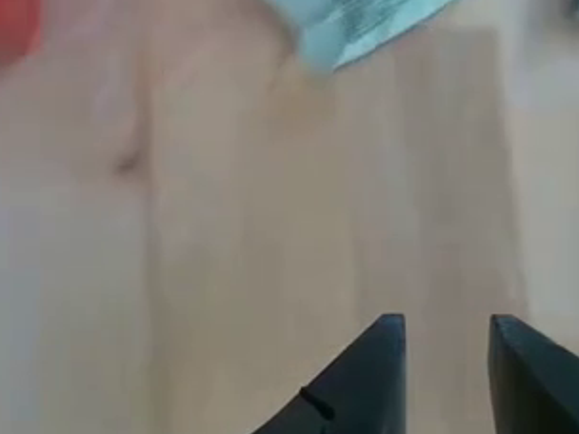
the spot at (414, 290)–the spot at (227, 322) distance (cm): 4.5
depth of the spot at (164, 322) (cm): 14.6
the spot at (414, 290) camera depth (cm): 15.1
